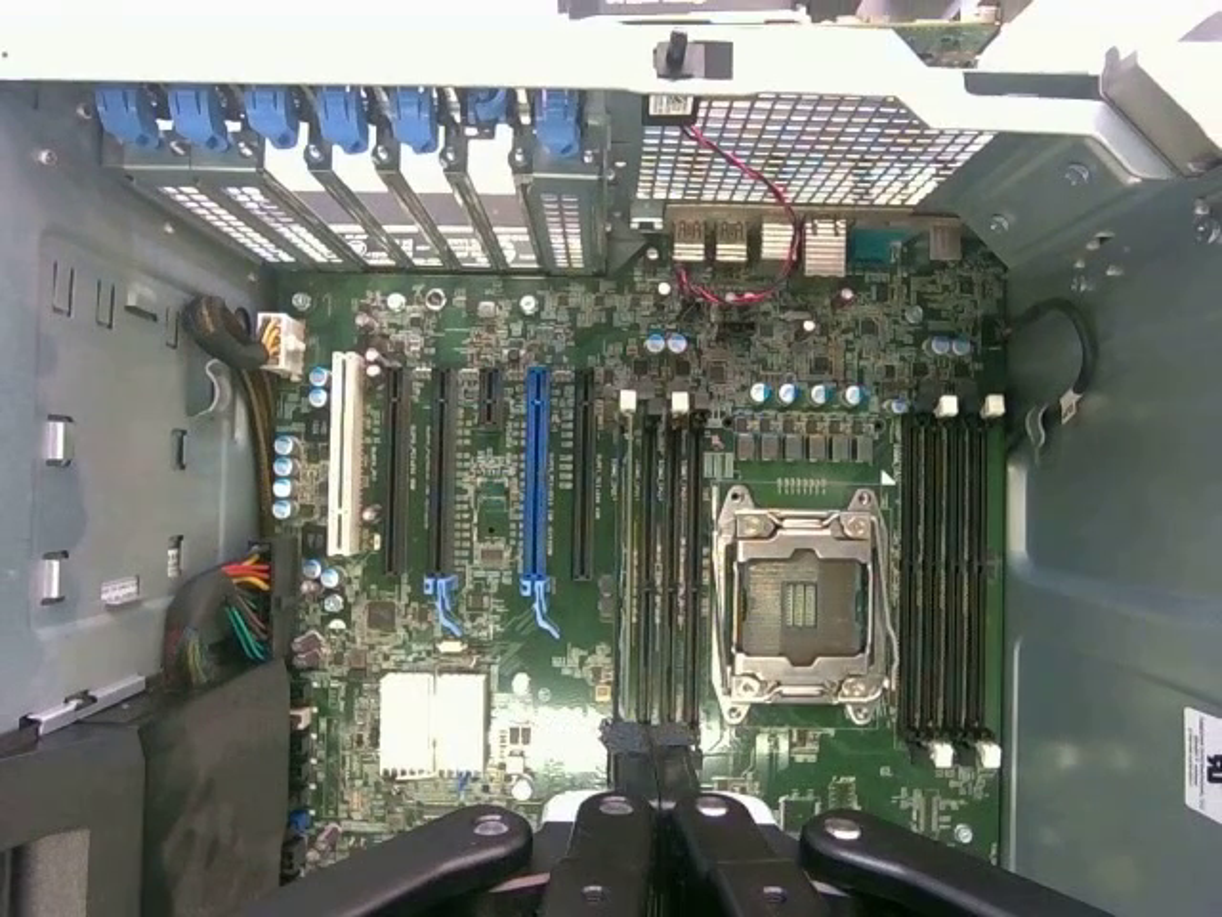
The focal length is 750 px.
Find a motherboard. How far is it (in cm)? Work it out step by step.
Location: (583, 505)
Opposite edges: (302, 555), (1001, 549)
Span in pixels = √((1001 - 302)² + (555 - 549)²) = 699 px
Actual span ≈ 30.9 cm
Depth = focal length × actual span / span in pixels = 750 × 30.9 / 699 = 33.2 cm
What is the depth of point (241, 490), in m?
0.316
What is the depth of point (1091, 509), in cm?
28.3
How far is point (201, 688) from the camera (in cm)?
25.4
